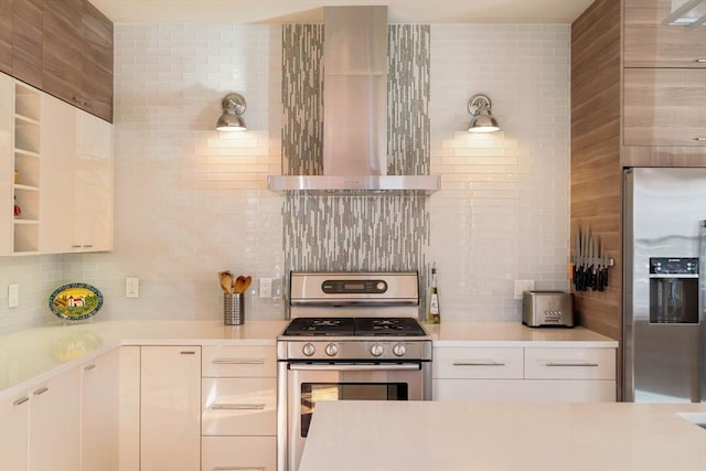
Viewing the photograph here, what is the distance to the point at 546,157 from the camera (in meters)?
3.29

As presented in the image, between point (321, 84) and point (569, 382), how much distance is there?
219 centimetres

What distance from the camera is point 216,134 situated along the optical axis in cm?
329

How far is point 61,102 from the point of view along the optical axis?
8.75 feet

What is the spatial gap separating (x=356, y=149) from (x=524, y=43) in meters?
1.29

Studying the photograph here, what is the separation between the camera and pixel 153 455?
271 centimetres

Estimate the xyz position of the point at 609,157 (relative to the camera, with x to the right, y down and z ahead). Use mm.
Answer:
(1316, -402, 2730)

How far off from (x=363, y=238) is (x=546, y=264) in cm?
114

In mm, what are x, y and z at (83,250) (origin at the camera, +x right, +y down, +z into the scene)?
(-1482, 85, 2924)

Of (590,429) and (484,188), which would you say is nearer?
(590,429)

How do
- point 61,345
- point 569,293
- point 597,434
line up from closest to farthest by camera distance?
point 597,434
point 61,345
point 569,293

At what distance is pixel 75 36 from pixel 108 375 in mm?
1780

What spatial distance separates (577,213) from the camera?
3.16m

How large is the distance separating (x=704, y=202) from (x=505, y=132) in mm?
1159

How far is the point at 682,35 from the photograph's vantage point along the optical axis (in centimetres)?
259

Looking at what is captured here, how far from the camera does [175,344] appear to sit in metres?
2.71

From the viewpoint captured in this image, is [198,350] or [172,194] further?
[172,194]

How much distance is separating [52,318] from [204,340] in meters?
1.09

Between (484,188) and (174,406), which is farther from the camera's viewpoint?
(484,188)

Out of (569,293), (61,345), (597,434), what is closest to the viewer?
(597,434)

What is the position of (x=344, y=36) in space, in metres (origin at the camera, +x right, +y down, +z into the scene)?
(-0.05, -1.13, 3.02)

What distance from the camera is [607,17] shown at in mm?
2754

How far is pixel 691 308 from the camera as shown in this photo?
100 inches
